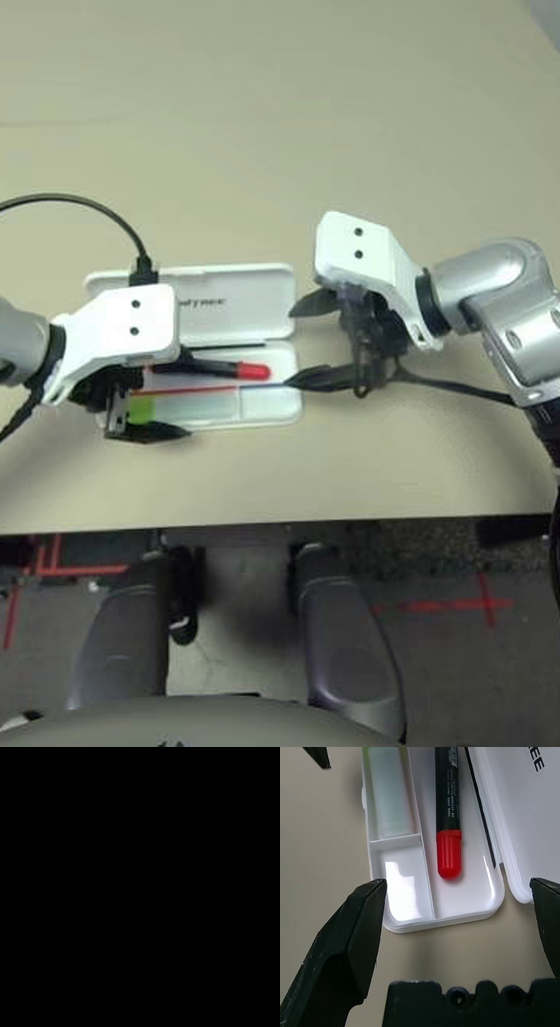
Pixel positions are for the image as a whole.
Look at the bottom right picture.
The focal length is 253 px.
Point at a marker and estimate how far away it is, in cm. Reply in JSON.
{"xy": [448, 802], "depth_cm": 17.9}
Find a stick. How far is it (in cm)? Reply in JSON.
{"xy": [385, 784], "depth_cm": 19.4}
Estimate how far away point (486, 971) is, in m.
0.16
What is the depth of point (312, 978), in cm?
6.6
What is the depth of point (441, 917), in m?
0.16
